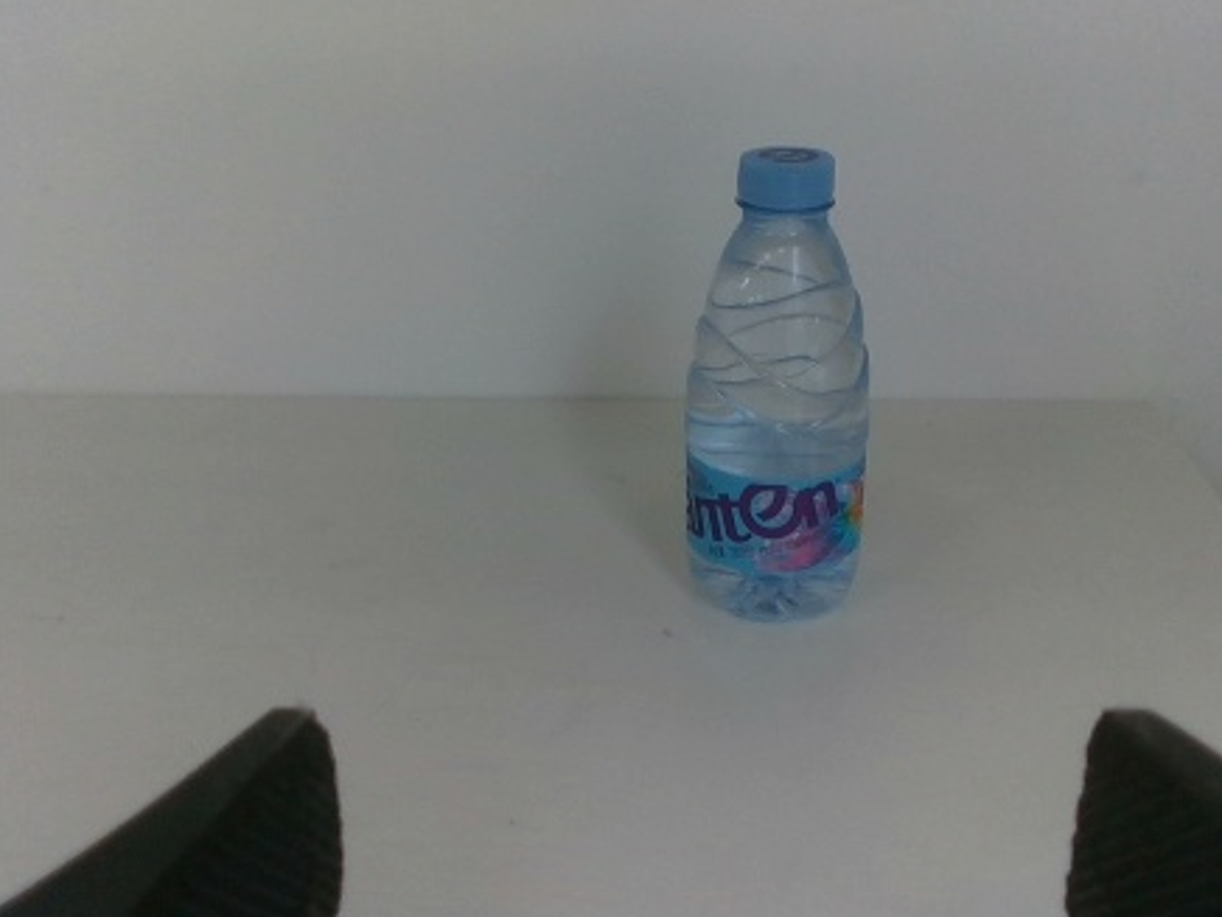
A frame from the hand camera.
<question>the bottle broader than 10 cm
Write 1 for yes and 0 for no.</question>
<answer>0</answer>
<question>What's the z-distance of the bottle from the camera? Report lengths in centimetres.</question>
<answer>About 42.4 cm from the camera.</answer>
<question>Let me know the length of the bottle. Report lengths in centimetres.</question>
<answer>Around 16.5 cm, longest side.</answer>
